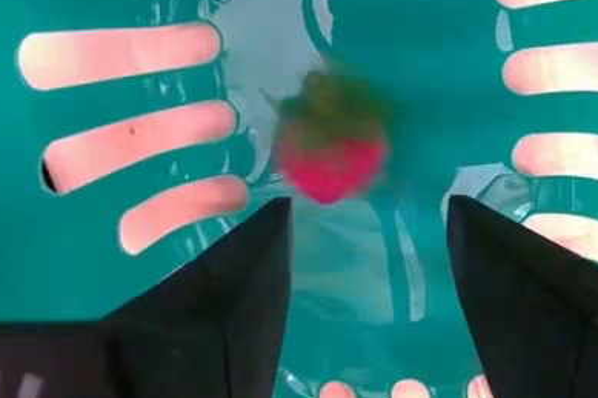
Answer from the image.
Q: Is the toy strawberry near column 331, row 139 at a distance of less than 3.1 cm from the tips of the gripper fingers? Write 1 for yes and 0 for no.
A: 0
